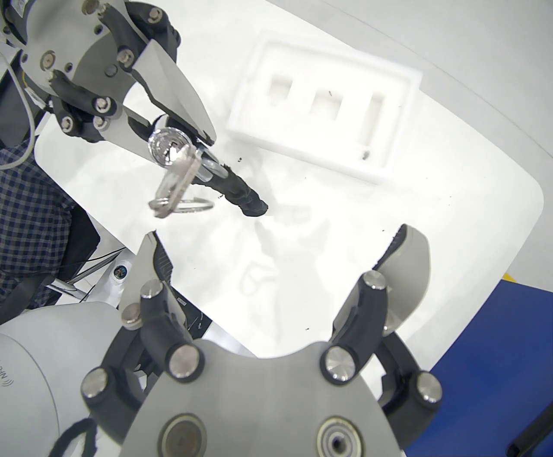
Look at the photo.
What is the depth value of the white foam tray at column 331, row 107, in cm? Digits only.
37.2
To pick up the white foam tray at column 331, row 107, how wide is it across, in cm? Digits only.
30.7
